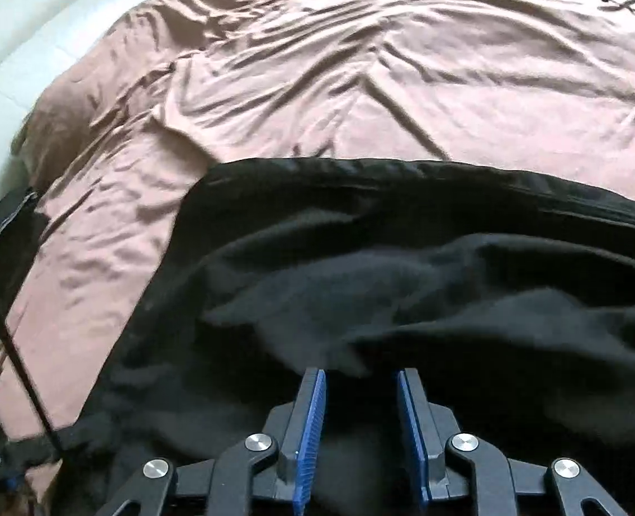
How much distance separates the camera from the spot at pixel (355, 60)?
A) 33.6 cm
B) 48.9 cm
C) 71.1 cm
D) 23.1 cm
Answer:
A) 33.6 cm
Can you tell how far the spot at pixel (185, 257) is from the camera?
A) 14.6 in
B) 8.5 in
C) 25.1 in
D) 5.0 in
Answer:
B) 8.5 in
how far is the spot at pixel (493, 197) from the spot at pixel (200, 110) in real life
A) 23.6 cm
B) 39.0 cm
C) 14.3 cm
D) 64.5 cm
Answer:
B) 39.0 cm
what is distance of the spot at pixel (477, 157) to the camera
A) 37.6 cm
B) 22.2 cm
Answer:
B) 22.2 cm
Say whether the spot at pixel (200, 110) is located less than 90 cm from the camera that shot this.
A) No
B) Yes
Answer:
B) Yes
